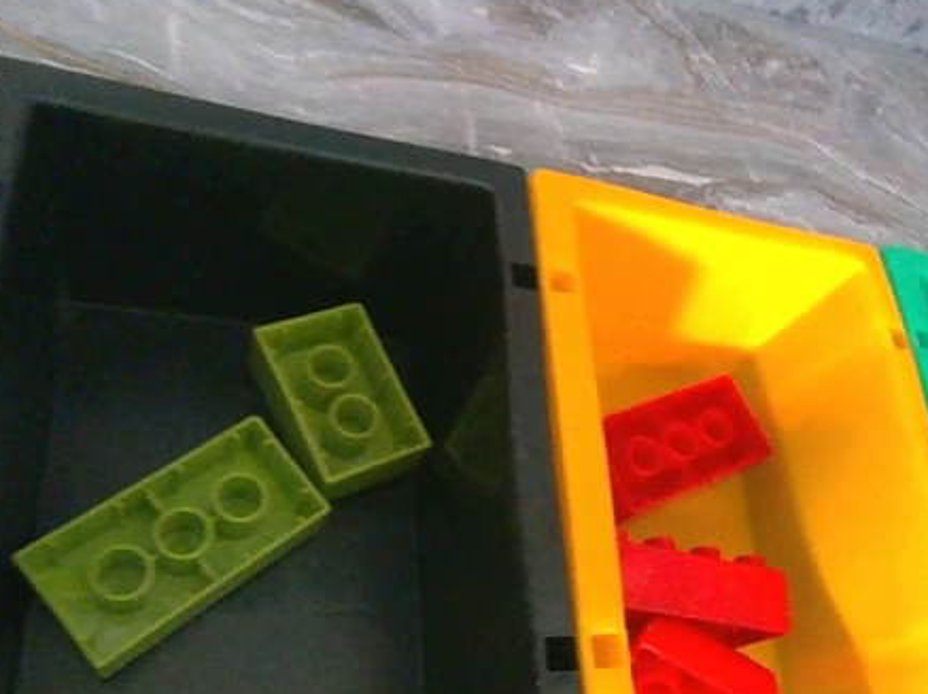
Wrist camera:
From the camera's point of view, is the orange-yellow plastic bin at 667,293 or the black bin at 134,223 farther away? The orange-yellow plastic bin.
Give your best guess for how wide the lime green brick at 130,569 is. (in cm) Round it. 3 cm.
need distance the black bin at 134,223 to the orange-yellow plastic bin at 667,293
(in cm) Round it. 15 cm.
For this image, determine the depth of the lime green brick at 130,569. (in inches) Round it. 8 in.
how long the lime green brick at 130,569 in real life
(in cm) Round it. 6 cm.
